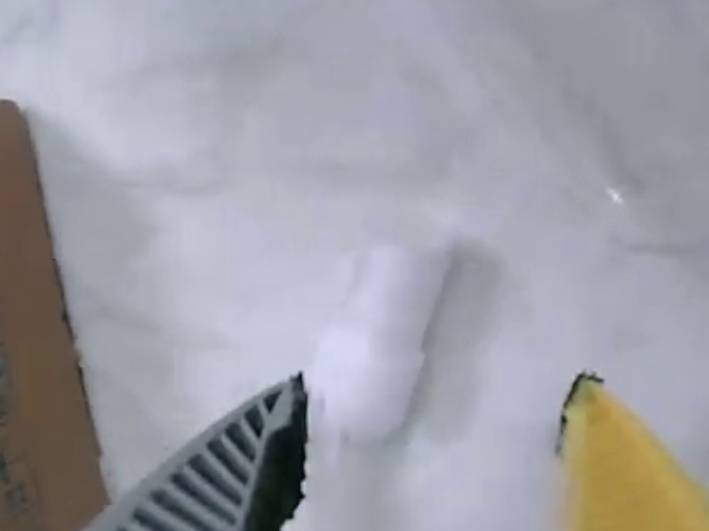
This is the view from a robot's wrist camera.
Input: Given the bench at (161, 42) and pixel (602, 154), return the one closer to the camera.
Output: pixel (602, 154)
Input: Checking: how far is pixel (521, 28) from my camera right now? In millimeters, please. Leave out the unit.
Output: 152
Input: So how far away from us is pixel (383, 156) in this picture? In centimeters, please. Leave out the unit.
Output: 17.0
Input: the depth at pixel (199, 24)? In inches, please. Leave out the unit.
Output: 7.1
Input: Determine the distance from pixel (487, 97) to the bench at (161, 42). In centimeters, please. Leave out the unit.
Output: 8.0
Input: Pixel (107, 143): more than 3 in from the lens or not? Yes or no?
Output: yes
